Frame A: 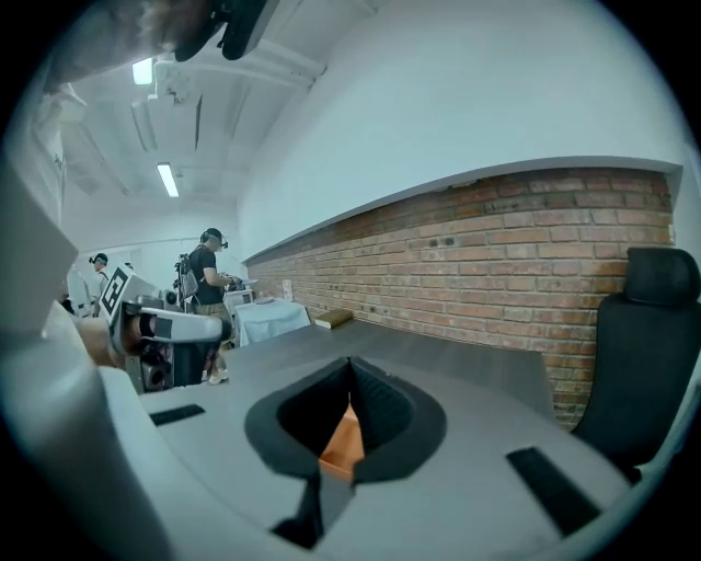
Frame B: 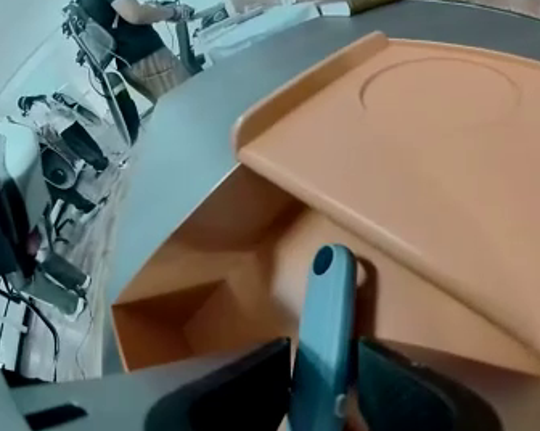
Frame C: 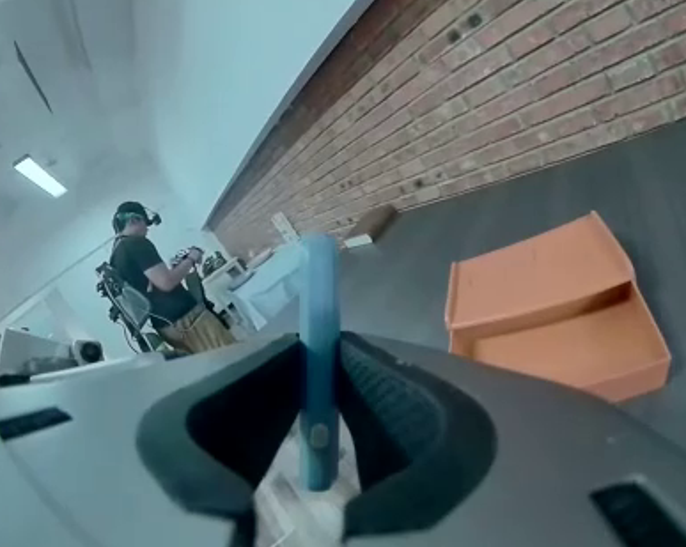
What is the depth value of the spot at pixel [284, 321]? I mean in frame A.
Roughly 142.7 cm from the viewpoint.
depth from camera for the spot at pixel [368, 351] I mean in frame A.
68.0 cm from the camera.
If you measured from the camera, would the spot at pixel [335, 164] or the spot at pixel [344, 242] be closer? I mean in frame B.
the spot at pixel [335, 164]
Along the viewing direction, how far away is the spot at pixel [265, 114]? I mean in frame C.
Approximately 99.6 cm.
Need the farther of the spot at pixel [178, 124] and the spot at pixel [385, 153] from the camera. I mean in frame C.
The spot at pixel [178, 124], by depth.
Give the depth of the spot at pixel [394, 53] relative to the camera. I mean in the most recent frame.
Around 62.0 cm.
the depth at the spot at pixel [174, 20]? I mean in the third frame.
Roughly 88.2 cm.
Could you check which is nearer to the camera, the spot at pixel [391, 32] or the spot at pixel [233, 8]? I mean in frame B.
It looks like the spot at pixel [391, 32] is nearer.
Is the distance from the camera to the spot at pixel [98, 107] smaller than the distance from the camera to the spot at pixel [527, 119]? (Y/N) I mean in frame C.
N
